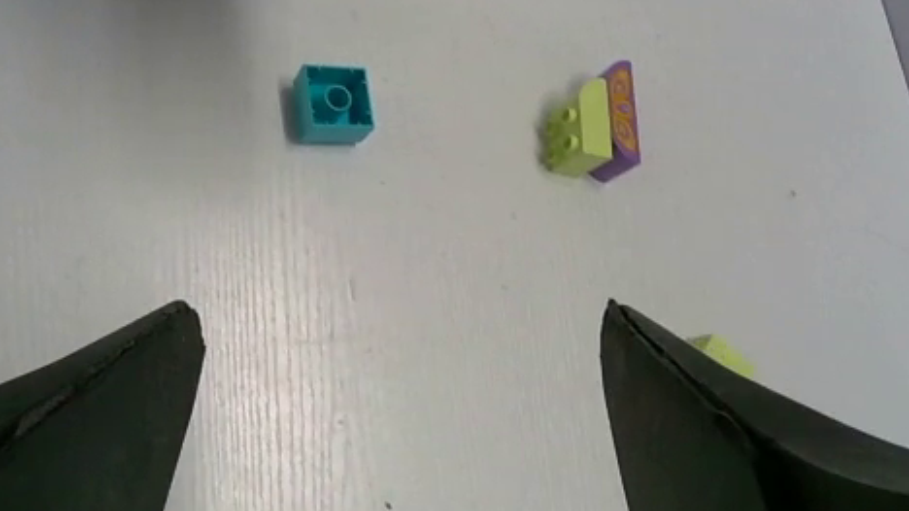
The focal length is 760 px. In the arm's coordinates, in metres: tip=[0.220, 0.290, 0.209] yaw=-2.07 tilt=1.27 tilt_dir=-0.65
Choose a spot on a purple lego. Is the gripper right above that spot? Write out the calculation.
Purple lego: pixel (622, 109)
Spot straight below the gripper: (208, 419)
Offset right in the image ≈ 0.198 m
Offset up in the image ≈ 0.175 m
Image right, in the arm's axes = (cos(yaw), sin(yaw)) = (cos(-2.07), sin(-2.07)) = (-0.479, -0.878)
Image up, in the arm's axes = (-sin(yaw), cos(yaw)) = (0.878, -0.479)
Move = offset right × image right + offset up × image up = 0.198 × (-0.479, -0.878) + 0.175 × (0.878, -0.479) = (0.059, -0.258) m
Target = tip + move = (0.220, 0.290) + (0.059, -0.258) = (0.279, 0.032) m
Length of the move = √(0.059² + (-0.258)²) = 0.265 m
Lined up (within 0.02 m)? 0.265 ≥ 0.02, so no
